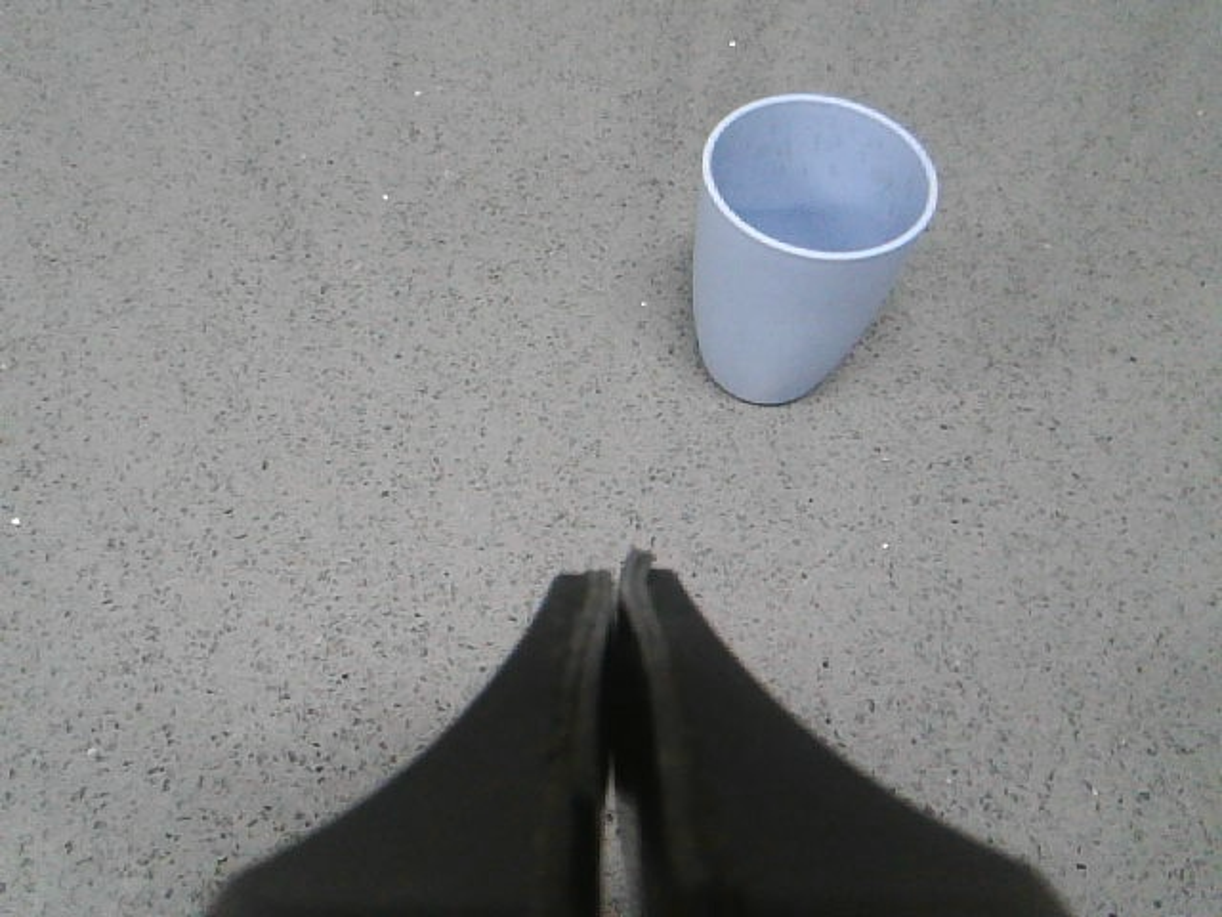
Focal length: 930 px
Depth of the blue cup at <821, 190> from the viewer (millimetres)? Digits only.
363

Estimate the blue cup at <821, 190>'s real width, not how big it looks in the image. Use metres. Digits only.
0.069

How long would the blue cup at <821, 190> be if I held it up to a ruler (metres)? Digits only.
0.114

